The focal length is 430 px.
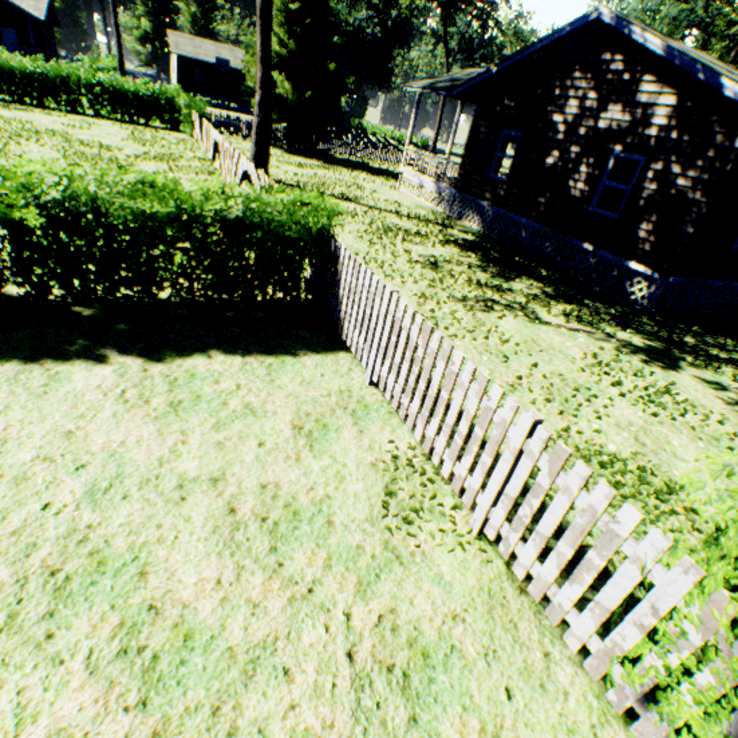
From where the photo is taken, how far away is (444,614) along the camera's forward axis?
3264mm

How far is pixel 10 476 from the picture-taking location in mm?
3531

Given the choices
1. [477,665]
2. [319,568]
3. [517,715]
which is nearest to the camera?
[517,715]

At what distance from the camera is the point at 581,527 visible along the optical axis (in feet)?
9.66

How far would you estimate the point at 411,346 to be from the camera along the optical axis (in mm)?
4805

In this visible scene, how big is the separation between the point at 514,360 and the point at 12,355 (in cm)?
715

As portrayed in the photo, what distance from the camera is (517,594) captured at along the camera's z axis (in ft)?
11.6

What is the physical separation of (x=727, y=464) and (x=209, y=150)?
21109mm

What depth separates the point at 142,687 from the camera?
8.14 feet

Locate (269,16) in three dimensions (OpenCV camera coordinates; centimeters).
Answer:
(-347, -1225, 1529)

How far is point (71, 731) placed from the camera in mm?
2251

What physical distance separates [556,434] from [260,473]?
3.87 metres

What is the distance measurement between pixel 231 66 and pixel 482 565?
6324 centimetres

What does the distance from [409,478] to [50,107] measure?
98.4 feet

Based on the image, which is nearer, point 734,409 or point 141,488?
point 141,488

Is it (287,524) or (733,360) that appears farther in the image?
(733,360)

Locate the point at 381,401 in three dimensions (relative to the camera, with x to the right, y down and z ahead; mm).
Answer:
(155, 430, 5609)

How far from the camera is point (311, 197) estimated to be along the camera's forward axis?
22.7 ft

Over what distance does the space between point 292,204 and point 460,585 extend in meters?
5.42

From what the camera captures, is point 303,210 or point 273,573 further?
point 303,210

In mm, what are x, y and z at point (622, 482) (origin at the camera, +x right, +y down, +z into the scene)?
(2987, 1353, 5057)

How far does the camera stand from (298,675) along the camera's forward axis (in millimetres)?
2702

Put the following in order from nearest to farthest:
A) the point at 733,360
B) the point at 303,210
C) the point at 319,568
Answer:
the point at 319,568 → the point at 303,210 → the point at 733,360
